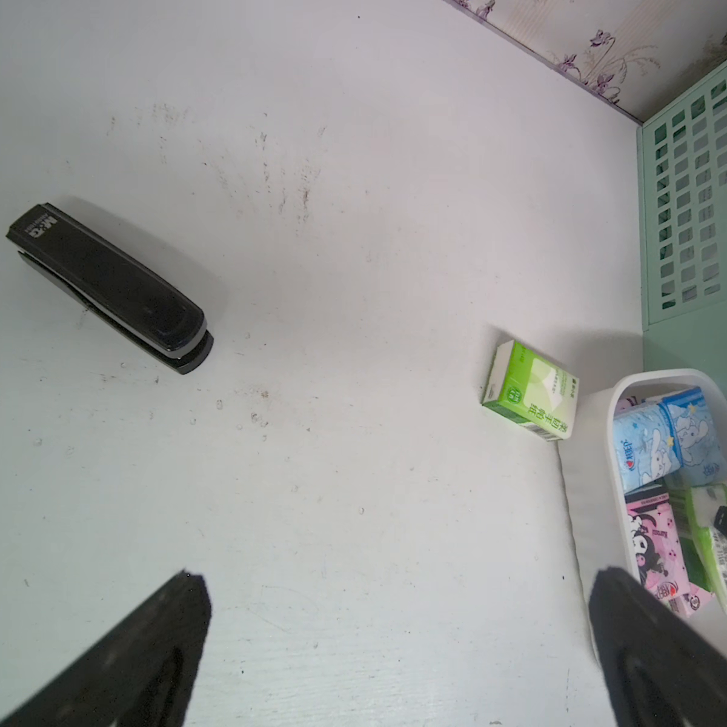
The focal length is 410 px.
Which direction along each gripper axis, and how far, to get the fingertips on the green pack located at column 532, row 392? 104 mm right; 81 mm down; 216 mm forward
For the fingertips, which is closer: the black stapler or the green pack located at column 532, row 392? closer: the black stapler
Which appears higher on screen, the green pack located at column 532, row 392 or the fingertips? the green pack located at column 532, row 392
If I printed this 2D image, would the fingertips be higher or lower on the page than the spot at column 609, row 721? higher
